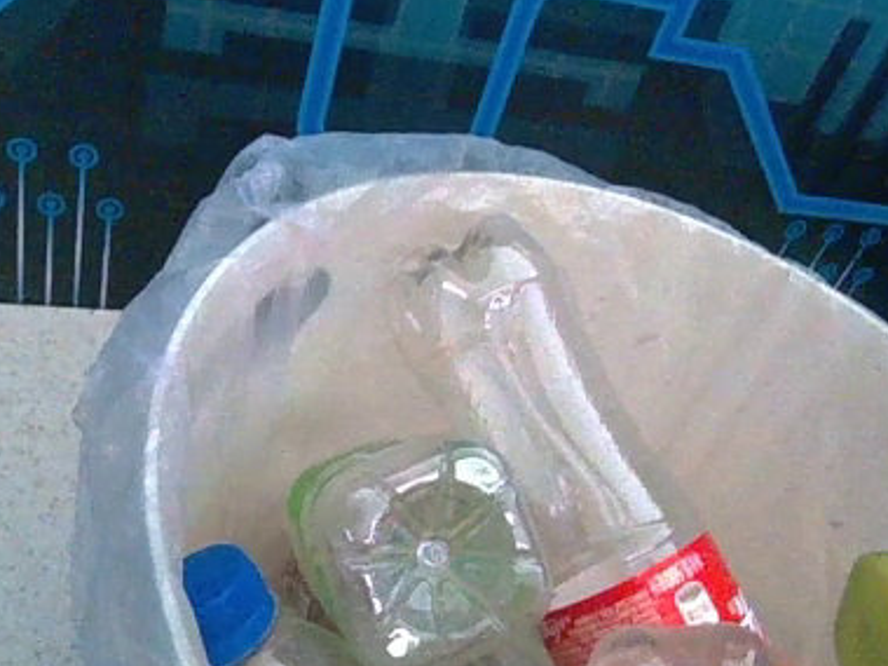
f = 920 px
Compared with the bin at 825,444, is the blue cap at 230,601 further right or left in the photo? left
In this photo, which way must the blue cap at 230,601 travel vertically to reach the bin at 825,444: up or down? up
